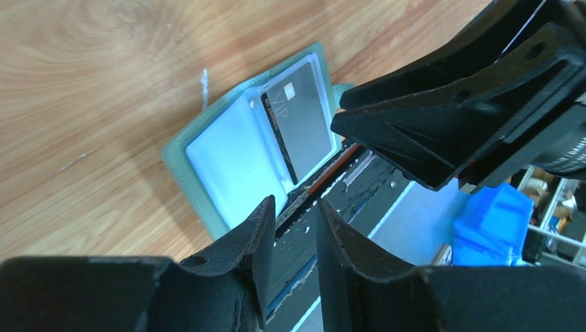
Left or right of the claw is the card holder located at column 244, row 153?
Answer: left
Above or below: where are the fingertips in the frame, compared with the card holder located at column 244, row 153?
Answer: below
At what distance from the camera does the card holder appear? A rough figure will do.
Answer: roughly 20 centimetres
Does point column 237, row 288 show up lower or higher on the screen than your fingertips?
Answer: lower
